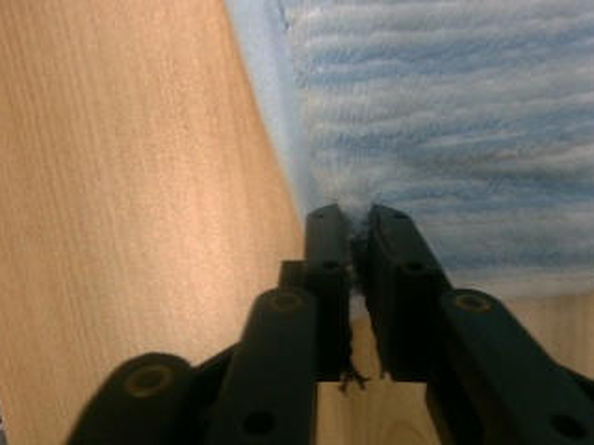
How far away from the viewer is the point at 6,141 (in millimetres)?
121

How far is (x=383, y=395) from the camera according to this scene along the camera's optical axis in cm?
13.0

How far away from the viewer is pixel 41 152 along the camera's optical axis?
12.1 cm

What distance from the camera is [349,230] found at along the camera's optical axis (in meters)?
0.10

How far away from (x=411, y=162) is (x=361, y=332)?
0.05m

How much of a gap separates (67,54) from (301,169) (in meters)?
0.08

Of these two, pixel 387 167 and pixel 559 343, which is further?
pixel 559 343

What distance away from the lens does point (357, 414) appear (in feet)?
0.43

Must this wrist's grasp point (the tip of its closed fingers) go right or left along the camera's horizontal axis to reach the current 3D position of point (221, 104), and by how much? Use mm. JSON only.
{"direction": "left", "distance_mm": 35}

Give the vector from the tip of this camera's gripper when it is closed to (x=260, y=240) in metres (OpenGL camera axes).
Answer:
(-0.025, 0.001, -0.011)

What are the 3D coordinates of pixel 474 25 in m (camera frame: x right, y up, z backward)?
(0.042, 0.047, -0.092)

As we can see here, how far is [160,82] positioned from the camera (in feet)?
0.38

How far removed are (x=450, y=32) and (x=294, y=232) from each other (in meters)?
0.07

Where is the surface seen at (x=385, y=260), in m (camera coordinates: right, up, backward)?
(0.018, -0.008, -0.081)

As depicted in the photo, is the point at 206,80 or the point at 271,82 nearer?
the point at 271,82

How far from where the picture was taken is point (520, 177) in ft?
0.32

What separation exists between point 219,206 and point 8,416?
99 mm

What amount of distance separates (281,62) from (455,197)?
2.14 inches

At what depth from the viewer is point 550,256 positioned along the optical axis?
0.10 m

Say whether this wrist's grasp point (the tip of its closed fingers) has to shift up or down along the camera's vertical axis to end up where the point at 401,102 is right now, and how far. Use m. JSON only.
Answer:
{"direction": "up", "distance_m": 0.035}

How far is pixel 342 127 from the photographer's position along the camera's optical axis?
0.316ft

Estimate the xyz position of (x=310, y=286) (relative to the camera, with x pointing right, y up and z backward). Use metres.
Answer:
(0.003, -0.012, -0.076)

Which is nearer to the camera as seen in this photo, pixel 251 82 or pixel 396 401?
pixel 251 82

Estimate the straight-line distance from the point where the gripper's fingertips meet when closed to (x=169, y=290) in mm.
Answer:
57

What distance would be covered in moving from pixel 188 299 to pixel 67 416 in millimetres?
57
